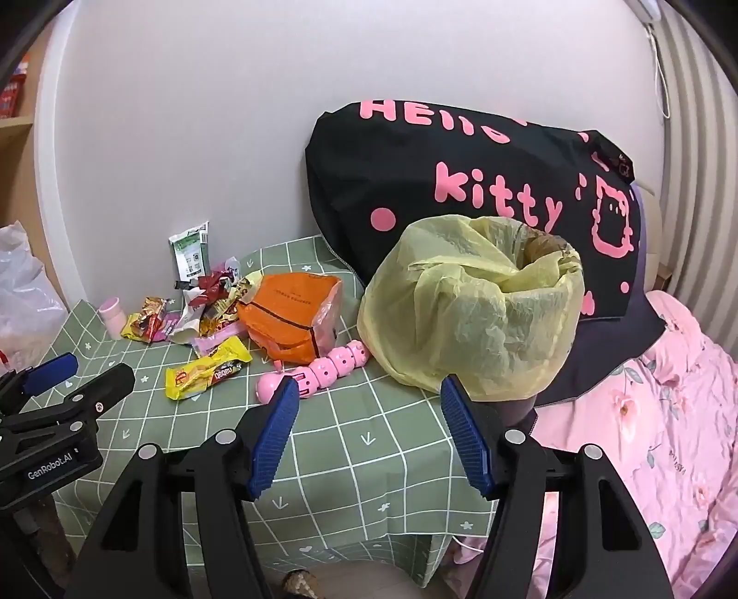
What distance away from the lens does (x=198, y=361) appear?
0.324 metres

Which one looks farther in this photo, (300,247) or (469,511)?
(300,247)

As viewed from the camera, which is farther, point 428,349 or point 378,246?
point 378,246

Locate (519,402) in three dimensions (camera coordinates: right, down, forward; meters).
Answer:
(0.203, 0.125, 0.331)

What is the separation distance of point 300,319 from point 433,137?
0.344 m

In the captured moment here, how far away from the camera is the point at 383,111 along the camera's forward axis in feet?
1.252

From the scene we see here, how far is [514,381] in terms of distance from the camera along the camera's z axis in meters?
0.241

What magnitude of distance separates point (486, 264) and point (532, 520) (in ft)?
0.931

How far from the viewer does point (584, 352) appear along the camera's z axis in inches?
20.47

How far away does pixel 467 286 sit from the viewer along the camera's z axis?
0.231 meters

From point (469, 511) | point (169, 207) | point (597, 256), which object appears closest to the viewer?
point (469, 511)

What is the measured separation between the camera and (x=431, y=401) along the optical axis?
0.940ft

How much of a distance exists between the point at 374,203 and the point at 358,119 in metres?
0.147

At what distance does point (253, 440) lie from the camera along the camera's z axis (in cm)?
7.4

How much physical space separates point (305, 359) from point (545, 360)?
266 mm

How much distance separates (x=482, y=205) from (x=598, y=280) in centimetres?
49.0

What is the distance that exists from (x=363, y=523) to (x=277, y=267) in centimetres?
38.1

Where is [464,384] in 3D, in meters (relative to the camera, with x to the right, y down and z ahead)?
(0.090, 0.070, 0.250)

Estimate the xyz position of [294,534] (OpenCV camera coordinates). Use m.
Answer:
(-0.077, 0.233, 0.219)

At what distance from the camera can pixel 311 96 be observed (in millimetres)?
379

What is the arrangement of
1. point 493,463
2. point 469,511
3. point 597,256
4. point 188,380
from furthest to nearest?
point 597,256 > point 188,380 > point 469,511 > point 493,463

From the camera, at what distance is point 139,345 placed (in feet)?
1.200

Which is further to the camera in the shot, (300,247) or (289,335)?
(300,247)
